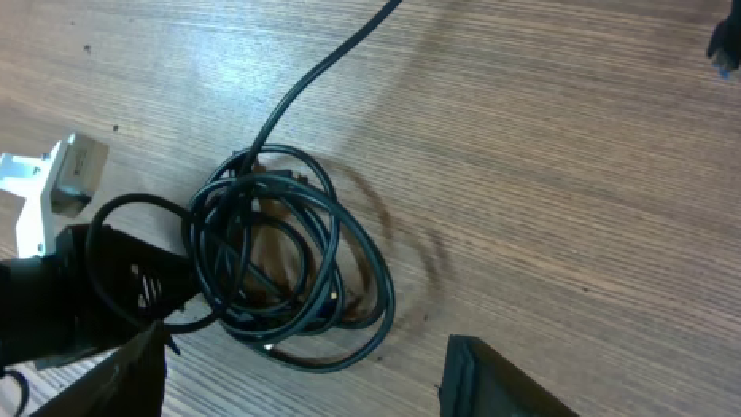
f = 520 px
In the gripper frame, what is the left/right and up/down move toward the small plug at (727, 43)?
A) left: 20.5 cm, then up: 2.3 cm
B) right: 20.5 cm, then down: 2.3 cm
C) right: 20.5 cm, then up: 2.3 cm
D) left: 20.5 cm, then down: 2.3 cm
C)

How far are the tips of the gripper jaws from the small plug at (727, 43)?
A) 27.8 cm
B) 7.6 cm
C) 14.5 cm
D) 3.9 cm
A)

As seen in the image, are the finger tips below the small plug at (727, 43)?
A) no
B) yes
B)

